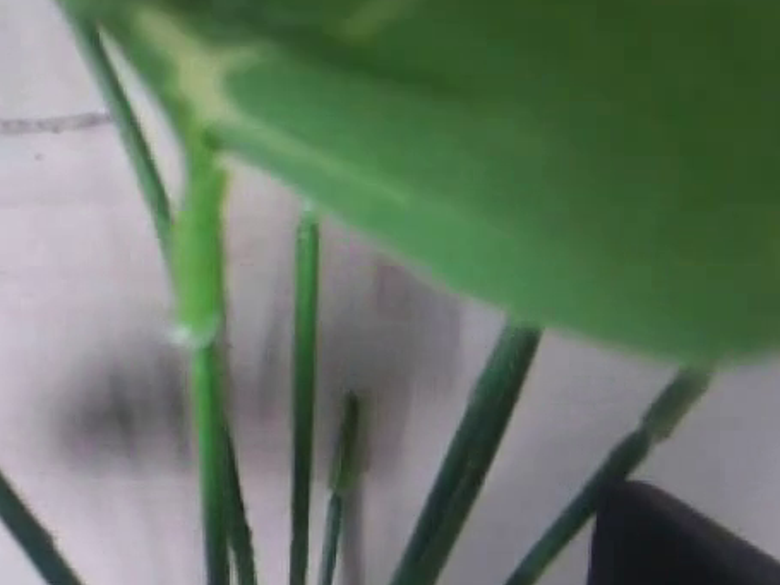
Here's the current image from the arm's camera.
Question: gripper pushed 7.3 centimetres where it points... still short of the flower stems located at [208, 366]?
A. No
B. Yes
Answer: A.

